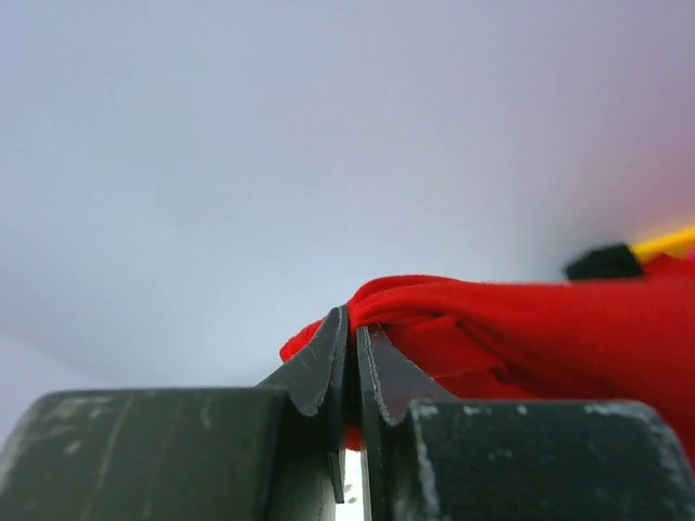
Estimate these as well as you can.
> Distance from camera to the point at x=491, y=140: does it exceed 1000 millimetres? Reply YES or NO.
NO
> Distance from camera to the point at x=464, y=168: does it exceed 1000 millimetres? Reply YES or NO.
NO
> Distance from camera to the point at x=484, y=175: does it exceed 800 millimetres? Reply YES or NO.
NO
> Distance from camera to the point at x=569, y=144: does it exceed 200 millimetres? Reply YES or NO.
YES
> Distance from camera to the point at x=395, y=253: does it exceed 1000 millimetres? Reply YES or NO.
NO
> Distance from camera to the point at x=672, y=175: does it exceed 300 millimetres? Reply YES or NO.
YES
